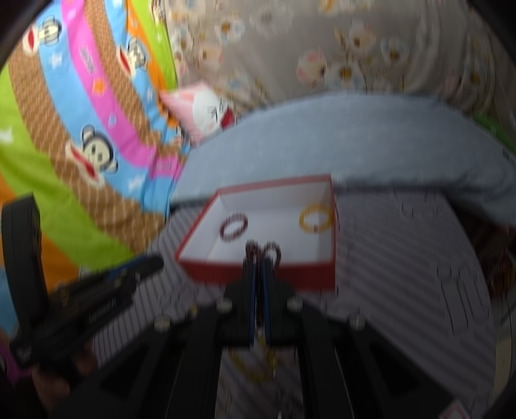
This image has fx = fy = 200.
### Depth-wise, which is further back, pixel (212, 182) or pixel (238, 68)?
pixel (238, 68)

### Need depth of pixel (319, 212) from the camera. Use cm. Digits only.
36.1

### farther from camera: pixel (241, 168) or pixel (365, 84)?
pixel (365, 84)

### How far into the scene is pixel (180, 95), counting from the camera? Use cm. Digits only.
81.0

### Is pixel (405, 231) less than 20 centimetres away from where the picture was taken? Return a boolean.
false

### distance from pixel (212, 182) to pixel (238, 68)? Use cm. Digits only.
81.4

